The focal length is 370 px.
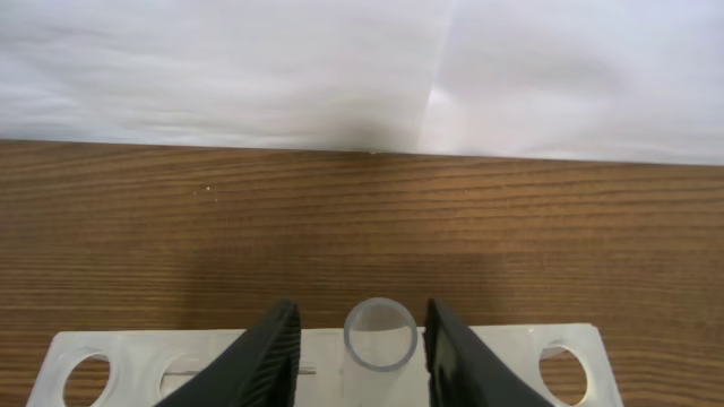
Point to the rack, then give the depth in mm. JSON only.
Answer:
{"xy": [171, 356], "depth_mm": 113}

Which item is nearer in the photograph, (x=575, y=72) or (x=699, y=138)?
(x=575, y=72)

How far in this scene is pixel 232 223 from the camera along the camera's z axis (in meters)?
0.247

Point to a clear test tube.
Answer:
(379, 331)

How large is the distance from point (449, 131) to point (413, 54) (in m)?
0.069

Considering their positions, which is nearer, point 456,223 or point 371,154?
point 456,223

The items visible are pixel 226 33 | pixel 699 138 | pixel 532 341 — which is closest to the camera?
pixel 532 341

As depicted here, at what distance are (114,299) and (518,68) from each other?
274 mm

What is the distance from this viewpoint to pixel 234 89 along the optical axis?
234mm

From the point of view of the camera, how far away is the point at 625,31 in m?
0.188

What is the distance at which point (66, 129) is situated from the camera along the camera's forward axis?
10.80 inches

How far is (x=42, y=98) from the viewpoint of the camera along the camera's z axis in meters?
0.249

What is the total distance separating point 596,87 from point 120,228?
31.5 centimetres

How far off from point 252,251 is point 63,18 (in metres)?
0.162

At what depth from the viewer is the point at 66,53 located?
216 millimetres

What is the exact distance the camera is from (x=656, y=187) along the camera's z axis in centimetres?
26.4

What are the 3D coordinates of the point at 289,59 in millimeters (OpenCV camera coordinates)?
(-42, -85, 212)

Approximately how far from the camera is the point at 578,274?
0.229 meters

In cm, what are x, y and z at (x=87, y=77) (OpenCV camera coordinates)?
(-17.4, -8.2, 23.1)
